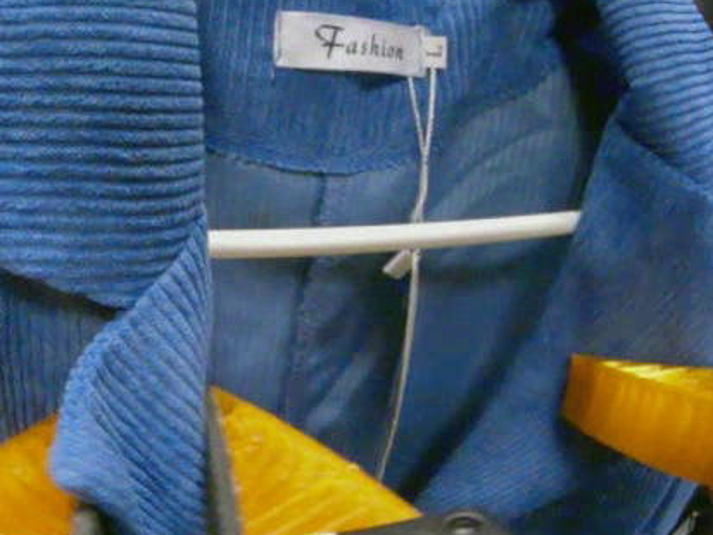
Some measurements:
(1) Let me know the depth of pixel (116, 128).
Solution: Approximately 8.4 centimeters.
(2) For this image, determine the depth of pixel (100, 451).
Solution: Maybe 9.1 centimeters.
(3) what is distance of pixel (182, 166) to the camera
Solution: Looks like 9.6 centimeters.
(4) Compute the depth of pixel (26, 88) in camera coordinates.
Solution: About 7.5 centimeters.
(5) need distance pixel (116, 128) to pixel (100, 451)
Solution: roughly 6.8 centimeters
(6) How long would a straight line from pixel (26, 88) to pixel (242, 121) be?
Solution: Roughly 5.6 centimeters in a straight line.
